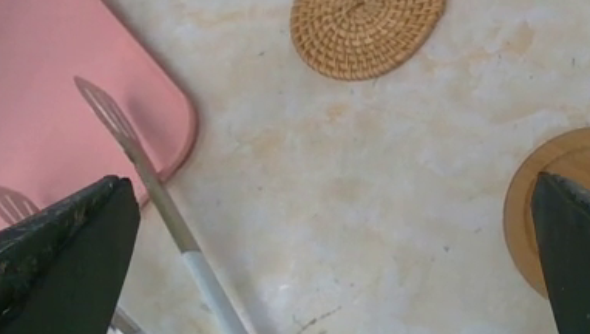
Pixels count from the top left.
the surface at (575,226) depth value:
12.1 centimetres
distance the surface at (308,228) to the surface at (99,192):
25.2 centimetres
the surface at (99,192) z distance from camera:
13.3 centimetres
